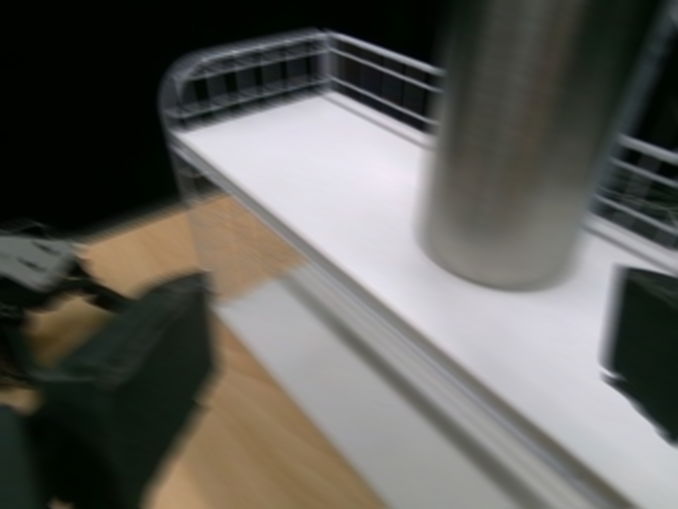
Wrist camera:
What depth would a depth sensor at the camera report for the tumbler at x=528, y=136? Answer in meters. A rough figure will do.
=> 0.18 m
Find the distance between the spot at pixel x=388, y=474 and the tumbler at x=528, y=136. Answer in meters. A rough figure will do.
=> 0.27 m
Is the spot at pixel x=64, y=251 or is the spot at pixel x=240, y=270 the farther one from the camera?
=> The spot at pixel x=240, y=270
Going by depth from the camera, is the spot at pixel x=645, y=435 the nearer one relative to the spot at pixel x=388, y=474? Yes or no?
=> Yes
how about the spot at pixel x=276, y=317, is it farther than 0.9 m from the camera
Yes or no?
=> No
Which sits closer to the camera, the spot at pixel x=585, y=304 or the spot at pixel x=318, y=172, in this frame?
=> The spot at pixel x=585, y=304
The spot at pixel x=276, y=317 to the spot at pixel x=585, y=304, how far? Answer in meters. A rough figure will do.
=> 0.31 m
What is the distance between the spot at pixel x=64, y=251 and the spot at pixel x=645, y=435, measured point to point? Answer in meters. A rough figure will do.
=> 0.42 m
